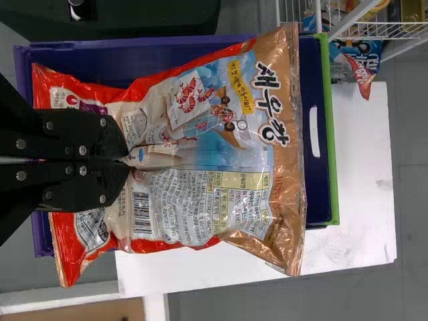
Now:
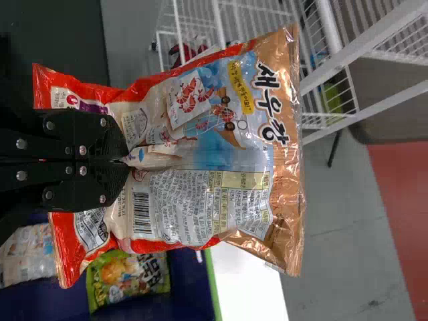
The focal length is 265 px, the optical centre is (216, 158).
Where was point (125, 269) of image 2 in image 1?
hidden
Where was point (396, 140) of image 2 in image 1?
out of view
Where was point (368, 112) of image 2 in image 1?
out of view
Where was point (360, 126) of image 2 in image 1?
out of view
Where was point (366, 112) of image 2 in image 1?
out of view
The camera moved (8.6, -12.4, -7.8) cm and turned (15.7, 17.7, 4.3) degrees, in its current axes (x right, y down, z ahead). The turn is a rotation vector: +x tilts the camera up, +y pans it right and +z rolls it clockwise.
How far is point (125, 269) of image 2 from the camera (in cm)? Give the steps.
Same point in image 1: hidden, so can't triangulate
Depth ≈ 40.8 cm
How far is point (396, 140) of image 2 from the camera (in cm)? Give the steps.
Same point in image 1: out of view, so can't triangulate
Depth ≈ 62.6 cm
